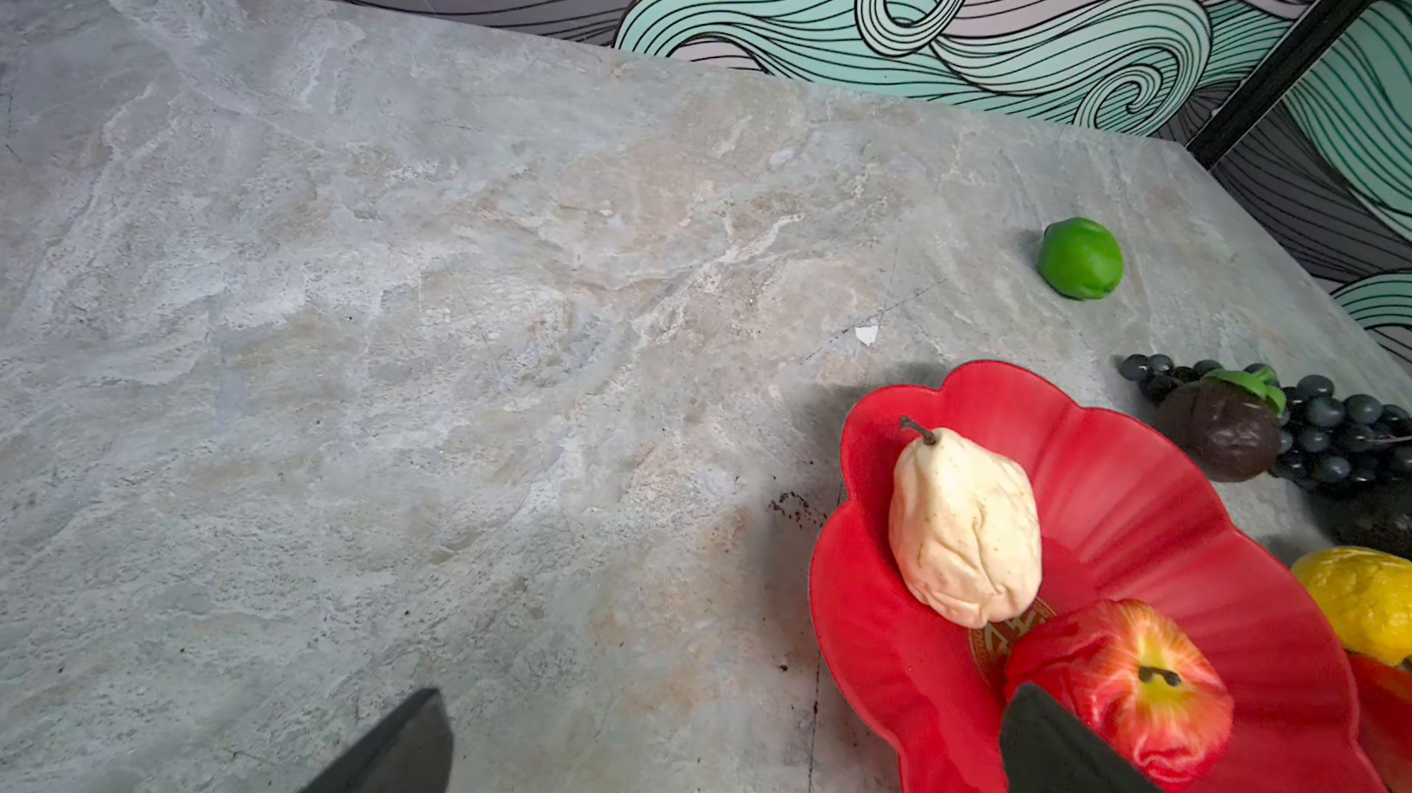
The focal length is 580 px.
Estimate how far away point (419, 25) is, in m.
0.46
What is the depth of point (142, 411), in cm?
24.5
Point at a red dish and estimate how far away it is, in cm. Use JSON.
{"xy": [1140, 534], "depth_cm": 31.0}
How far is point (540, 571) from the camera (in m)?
0.25
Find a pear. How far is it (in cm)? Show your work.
Pixel: (963, 524)
Edges: (955, 623), (977, 444)
Size in pixels = √((977 - 955)² + (623 - 444)²) = 180 px
Physical size ≈ 7.7 cm
Depth = focal length · physical size / size in pixels = 580 · 7.7 / 180 = 24.8 cm
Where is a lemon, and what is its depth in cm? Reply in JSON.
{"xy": [1373, 591], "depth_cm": 30.0}
